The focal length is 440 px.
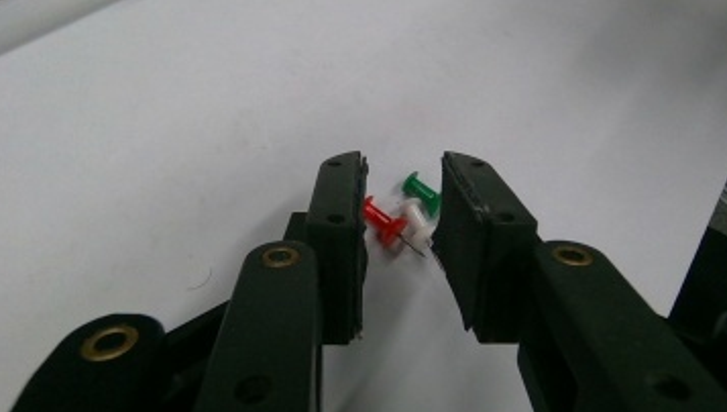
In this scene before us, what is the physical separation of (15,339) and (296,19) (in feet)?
0.408

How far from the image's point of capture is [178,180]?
4.83 inches

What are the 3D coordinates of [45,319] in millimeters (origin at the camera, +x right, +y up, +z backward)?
(-72, -26, -102)

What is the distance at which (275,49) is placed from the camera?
0.149 meters

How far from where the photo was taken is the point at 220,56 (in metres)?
0.144

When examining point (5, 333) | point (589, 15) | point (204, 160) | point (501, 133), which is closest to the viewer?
point (5, 333)

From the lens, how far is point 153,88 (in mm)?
134

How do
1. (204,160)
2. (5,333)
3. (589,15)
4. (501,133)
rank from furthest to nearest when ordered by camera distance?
(589,15) > (501,133) > (204,160) > (5,333)

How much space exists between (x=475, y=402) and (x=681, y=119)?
5.58 inches

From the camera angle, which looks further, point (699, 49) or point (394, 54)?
point (699, 49)

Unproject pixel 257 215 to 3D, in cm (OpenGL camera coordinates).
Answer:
(-2.9, -0.2, -12.2)

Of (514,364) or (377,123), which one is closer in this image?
(514,364)

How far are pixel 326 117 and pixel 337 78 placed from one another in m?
0.017

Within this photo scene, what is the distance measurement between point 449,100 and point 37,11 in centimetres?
13.6

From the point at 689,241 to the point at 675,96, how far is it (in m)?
0.067

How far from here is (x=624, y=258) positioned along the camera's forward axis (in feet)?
0.446

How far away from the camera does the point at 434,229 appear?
117 millimetres

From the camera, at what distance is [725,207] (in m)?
1.048

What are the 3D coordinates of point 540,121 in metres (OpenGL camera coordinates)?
(0.064, 0.030, -0.156)

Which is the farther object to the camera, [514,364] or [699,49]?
[699,49]

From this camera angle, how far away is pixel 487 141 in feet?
0.483

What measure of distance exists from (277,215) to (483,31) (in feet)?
0.369

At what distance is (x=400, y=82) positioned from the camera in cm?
15.2
